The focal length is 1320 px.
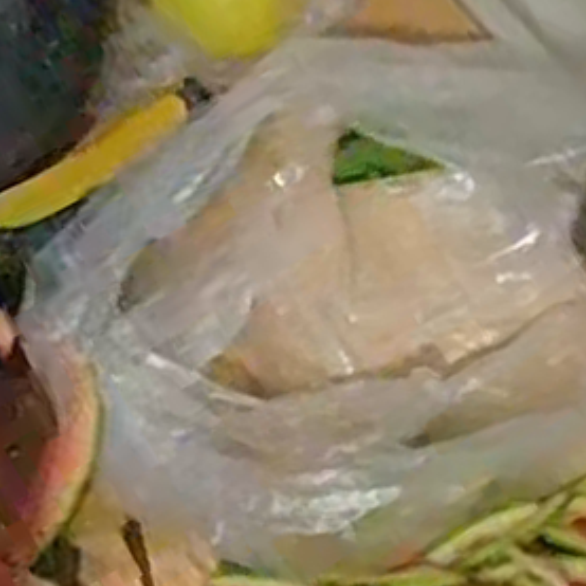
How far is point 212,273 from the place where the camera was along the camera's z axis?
543mm

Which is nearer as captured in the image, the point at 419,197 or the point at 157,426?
the point at 157,426

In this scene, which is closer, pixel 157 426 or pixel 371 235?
pixel 157 426

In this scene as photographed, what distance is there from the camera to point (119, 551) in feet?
1.678

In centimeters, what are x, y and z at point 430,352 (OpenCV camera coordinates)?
(5.5, 2.4, 52.8)

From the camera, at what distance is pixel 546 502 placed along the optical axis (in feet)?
1.565

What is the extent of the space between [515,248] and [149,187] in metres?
0.145

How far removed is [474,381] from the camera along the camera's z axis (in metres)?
0.501

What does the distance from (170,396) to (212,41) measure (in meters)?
0.150

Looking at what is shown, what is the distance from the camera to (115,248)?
1.638ft

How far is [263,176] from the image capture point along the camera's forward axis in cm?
55.2

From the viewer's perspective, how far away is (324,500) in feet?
1.480

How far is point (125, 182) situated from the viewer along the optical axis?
0.500m

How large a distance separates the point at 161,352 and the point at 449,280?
120mm

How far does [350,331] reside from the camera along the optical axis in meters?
0.533

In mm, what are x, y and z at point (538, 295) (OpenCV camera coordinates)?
(97, 1, 517)

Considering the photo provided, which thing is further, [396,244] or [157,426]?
[396,244]

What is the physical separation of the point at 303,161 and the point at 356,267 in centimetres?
5.1

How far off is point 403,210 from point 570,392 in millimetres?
108

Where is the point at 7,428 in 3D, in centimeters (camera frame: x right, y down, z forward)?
(-10.8, 5.2, 51.9)

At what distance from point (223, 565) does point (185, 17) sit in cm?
22.1
